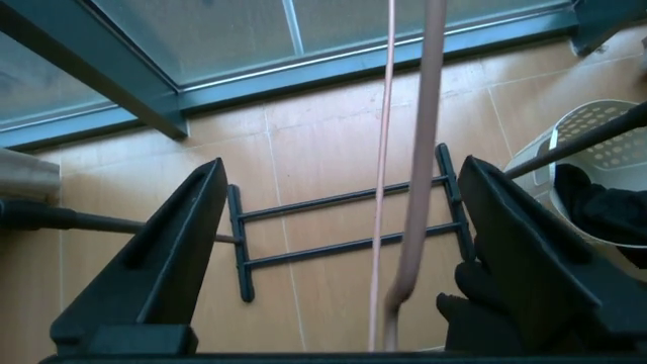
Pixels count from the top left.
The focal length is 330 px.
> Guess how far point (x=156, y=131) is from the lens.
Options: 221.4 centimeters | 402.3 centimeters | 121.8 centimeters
121.8 centimeters
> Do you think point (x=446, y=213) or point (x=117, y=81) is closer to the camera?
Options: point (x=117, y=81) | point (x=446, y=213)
point (x=117, y=81)
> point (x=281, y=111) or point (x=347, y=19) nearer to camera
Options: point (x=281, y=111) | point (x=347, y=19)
point (x=347, y=19)
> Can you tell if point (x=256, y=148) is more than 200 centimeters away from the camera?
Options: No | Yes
No
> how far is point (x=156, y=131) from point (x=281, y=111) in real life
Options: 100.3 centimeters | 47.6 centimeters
47.6 centimeters
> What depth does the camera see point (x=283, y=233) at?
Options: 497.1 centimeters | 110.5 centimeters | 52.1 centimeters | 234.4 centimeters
110.5 centimeters
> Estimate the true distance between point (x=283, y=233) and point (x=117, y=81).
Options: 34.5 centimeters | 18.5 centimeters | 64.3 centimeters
64.3 centimeters
